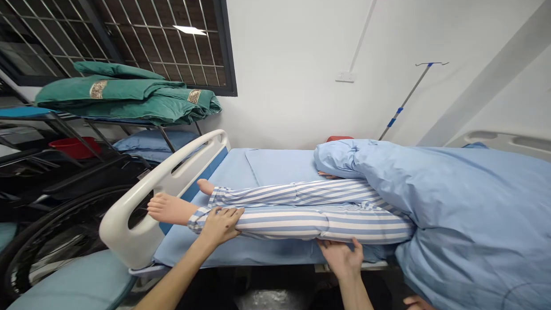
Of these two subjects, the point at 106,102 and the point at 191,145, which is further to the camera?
the point at 106,102

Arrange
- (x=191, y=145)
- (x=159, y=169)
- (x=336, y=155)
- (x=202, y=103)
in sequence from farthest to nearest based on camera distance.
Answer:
(x=202, y=103) > (x=336, y=155) > (x=191, y=145) > (x=159, y=169)

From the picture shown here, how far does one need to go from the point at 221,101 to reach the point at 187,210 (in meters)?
1.344

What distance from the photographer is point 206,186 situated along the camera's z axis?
1.939 feet

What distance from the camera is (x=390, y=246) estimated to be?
18.45 inches

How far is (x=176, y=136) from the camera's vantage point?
1.475 m

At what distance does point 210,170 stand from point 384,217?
85.8 cm

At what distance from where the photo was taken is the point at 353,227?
39.1cm

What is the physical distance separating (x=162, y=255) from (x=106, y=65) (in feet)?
4.303

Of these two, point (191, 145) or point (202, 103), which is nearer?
point (191, 145)

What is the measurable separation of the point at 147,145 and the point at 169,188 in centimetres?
111.4

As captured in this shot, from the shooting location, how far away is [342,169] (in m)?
0.745

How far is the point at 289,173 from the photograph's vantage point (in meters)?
0.891

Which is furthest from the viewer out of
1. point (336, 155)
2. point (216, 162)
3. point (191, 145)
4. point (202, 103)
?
point (202, 103)

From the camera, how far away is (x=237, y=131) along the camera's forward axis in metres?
1.500

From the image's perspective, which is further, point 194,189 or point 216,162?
point 216,162

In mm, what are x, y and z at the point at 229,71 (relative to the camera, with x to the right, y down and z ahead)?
(-386, -940, 1203)

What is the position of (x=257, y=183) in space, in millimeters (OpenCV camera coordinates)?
(-98, 212, 794)

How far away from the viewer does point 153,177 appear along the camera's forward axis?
1.549ft

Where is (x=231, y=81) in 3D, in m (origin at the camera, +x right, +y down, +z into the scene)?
(-0.375, -0.843, 1.225)

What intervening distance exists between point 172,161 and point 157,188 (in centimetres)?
12.8

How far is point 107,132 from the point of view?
1.603 meters

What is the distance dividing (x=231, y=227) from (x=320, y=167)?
68.1cm
